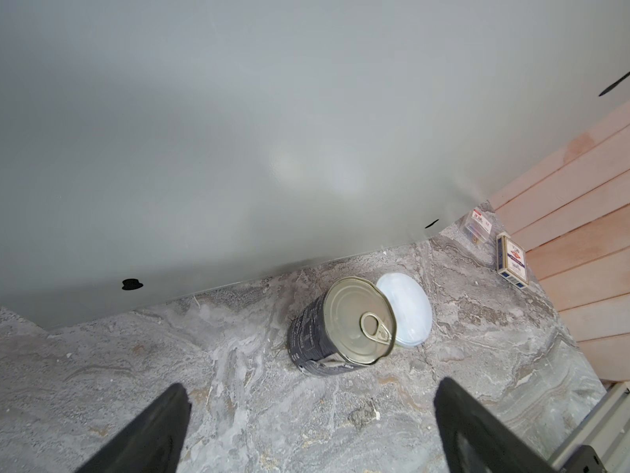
**Question:** Which way is the white-lid can @ (412, 311) from the fingertips, left or right, and how far?
A: right 11.0cm
B: left 11.0cm
**Answer:** A

**Question:** how much do we shift the wrist sideways to center the fingers on the dark can @ (334, 327)
A: right 2.1cm
B: left 2.1cm
**Answer:** A

**Question:** Along the gripper's pointing direction, how far is the fingertip plane from the white-lid can @ (412, 311)?
A: 9.3cm
B: 16.1cm
C: 5.4cm
**Answer:** B

**Question:** How far to go forward till I'm level with the dark can @ (334, 327)?
A: 10.8cm
B: 7.0cm
C: 4.5cm
D: 2.9cm
**Answer:** A

